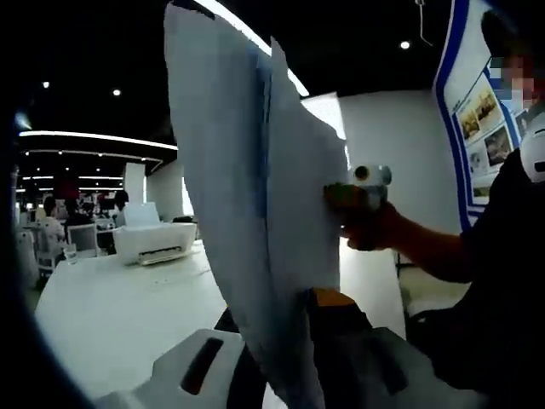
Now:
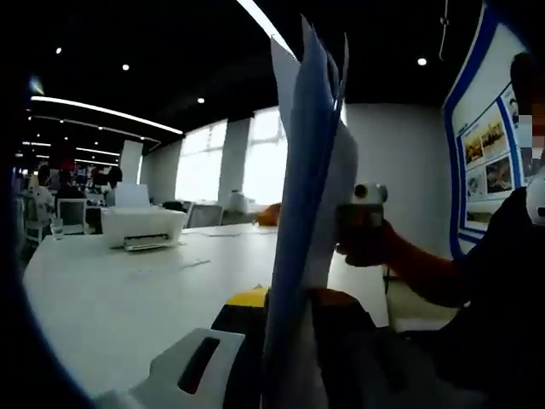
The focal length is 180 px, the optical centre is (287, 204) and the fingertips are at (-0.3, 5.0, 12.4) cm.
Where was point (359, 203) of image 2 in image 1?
[359, 184]
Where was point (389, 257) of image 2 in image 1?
[395, 238]
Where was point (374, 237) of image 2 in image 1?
[375, 219]
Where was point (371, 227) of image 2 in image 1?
[371, 209]
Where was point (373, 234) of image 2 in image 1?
[375, 217]
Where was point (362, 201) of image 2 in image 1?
[362, 183]
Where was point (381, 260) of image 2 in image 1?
[387, 243]
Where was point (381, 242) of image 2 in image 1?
[384, 224]
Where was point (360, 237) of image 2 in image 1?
[362, 220]
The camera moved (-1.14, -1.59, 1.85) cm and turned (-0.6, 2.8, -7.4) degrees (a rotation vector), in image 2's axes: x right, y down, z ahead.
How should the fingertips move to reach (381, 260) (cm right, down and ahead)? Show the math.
Same point in image 1: (387, 243)
Lens distortion: too large to triangulate
Estimated depth ≈ 29.5 cm
Right of the camera ≈ 17.7 cm
Down from the camera ≈ 10.4 cm
From the fingertips = (right, down, depth) - fingertips = (17.7, 10.4, 29.5) - (-0.3, 5.0, 12.4) = (18.0, 5.4, 17.1) cm
Between the fingers? no
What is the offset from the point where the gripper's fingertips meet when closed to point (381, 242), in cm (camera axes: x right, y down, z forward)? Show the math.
Same point in image 1: (384, 224)
Lens distortion: too large to triangulate
Estimated depth ≈ 28.8 cm
Right of the camera ≈ 16.9 cm
Down from the camera ≈ 6.7 cm
From the fingertips = (right, down, depth) - fingertips = (16.9, 6.7, 28.8) - (-0.3, 5.0, 12.4) = (17.2, 1.7, 16.4) cm
Between the fingers? no
